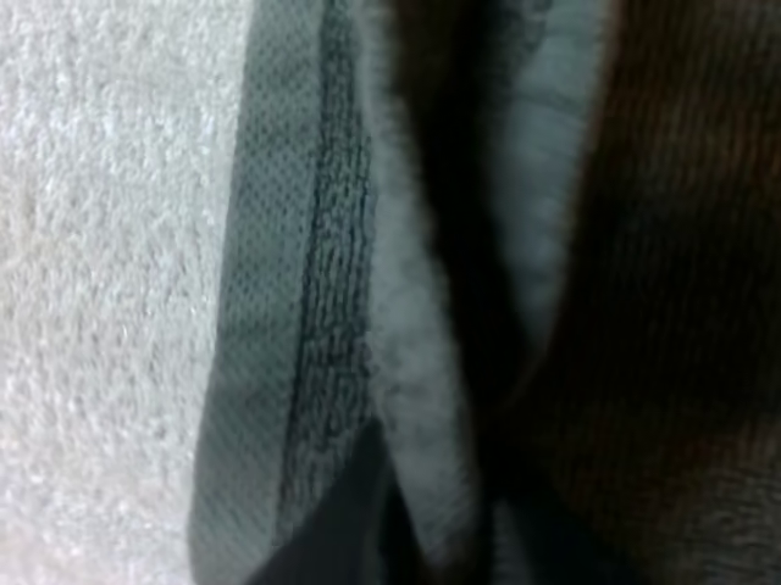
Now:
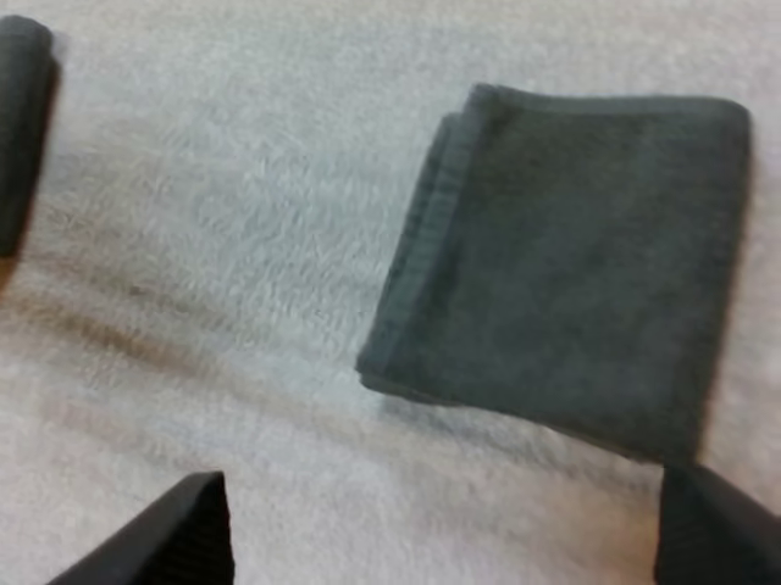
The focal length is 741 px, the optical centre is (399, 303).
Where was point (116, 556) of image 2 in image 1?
on the gripper
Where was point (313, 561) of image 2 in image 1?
out of view
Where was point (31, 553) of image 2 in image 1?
out of view
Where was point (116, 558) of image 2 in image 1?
on the gripper
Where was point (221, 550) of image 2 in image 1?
on the gripper
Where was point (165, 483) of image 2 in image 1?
out of view
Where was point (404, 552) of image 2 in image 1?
out of view
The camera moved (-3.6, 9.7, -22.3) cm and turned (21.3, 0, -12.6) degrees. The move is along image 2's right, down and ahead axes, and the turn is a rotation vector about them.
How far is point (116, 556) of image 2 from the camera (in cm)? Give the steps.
In image 1: it moves with the camera, so can't triangulate
Estimated depth ≈ 8.3 cm
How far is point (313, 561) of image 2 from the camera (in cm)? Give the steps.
In image 1: out of view, so can't triangulate
Estimated depth ≈ 28.4 cm
